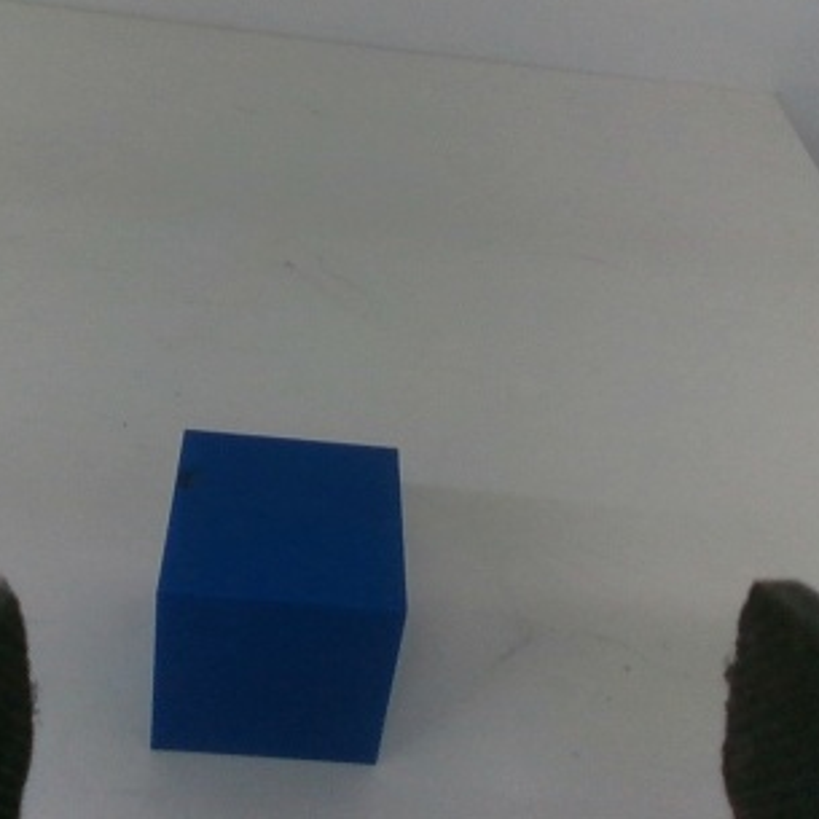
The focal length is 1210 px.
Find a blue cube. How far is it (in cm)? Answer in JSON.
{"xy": [283, 562], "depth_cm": 24.4}
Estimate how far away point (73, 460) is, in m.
0.340
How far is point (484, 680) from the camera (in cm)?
29.1
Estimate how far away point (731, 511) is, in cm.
35.2
